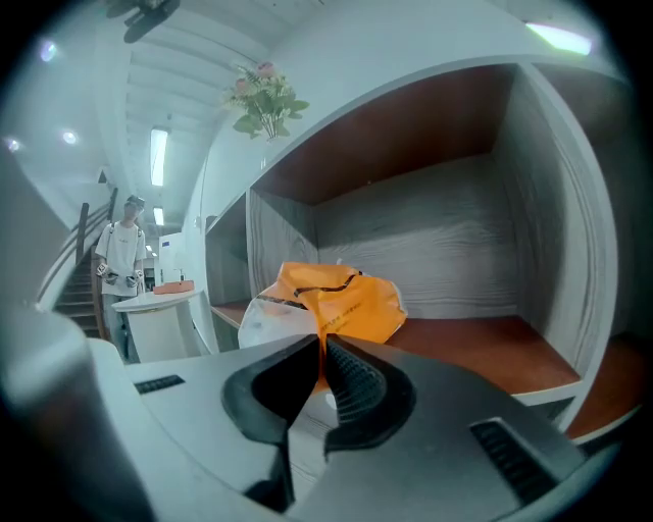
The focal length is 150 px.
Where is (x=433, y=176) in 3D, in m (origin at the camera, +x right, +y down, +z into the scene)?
(0.141, -0.108, 0.163)

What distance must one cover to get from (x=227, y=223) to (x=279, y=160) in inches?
9.89

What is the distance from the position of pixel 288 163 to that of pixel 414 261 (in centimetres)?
19.8

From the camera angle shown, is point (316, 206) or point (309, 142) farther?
point (316, 206)

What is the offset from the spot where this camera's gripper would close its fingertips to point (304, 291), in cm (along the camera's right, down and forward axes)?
(-0.9, -2.9, 1.0)

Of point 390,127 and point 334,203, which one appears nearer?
point 390,127

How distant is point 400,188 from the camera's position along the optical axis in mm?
192

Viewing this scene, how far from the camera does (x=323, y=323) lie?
0.108 meters

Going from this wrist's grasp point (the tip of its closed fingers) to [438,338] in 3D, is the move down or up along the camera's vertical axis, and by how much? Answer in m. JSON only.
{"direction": "down", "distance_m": 0.028}

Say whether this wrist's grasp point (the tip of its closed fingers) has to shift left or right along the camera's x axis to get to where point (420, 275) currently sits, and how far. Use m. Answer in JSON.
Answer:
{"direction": "right", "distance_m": 0.132}

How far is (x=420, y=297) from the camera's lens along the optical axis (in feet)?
0.598

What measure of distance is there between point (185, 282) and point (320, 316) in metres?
1.534

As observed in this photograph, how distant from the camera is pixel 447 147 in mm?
121

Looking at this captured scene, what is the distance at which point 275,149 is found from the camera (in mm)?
251

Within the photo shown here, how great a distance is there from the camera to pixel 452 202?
0.153 m

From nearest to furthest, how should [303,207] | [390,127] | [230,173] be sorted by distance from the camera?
[390,127], [303,207], [230,173]

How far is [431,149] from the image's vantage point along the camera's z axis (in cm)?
13.0

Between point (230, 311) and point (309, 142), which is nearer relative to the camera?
point (309, 142)

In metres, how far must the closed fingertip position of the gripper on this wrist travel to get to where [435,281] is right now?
0.162

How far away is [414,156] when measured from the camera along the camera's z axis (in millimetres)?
147

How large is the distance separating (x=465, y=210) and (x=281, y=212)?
256mm

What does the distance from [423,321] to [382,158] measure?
0.210 metres

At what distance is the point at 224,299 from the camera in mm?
418

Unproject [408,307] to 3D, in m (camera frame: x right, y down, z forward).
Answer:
(0.115, 0.066, 0.193)

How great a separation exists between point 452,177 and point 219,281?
573mm

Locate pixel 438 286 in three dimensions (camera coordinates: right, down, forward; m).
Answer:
(0.143, 0.035, 0.168)

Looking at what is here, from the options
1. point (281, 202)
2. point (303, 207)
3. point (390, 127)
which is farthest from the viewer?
point (303, 207)
